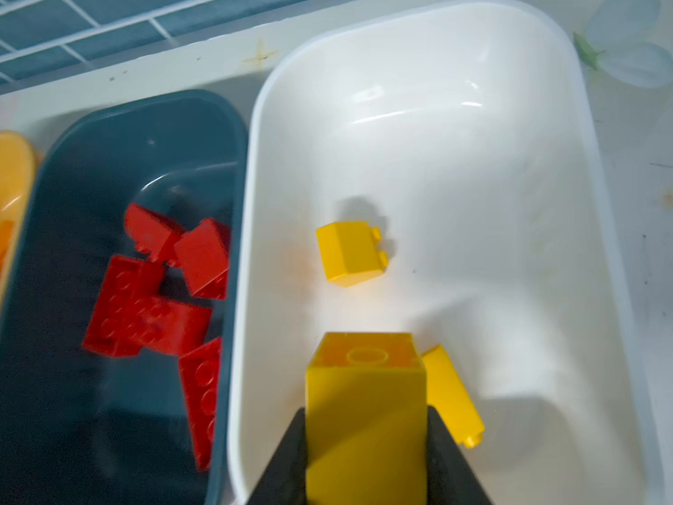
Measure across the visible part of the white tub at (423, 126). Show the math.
Real size ≈ 16.5 cm
Edges: (241, 252), (618, 252)
Apparent size = 618 - 241 = 377 px
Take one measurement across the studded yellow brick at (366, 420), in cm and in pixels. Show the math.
Real size ≈ 2.9 cm
Edges: (306, 420), (426, 420)
Apparent size = 426 - 306 = 120 px
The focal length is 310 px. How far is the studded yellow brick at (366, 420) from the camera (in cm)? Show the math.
Depth = focal length * real size / apparent size = 310 * 2.9 / 120 = 7.5 cm
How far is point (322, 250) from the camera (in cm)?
18.3
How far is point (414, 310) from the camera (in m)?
0.19
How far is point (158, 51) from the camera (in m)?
0.34
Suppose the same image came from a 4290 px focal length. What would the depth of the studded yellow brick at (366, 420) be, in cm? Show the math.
Depth = focal length * real size / apparent size = 4290 * 2.9 / 120 = 103.7 cm
